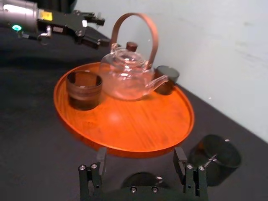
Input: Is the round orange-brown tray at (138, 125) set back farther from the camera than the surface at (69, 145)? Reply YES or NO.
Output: YES
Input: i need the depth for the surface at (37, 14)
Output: 327 mm
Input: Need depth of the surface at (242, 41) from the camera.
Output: 405 mm
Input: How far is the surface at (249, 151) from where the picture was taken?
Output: 359 mm
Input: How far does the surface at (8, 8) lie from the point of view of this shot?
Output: 308 mm
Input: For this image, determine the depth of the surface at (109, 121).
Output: 332 mm
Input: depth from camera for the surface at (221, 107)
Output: 484 mm
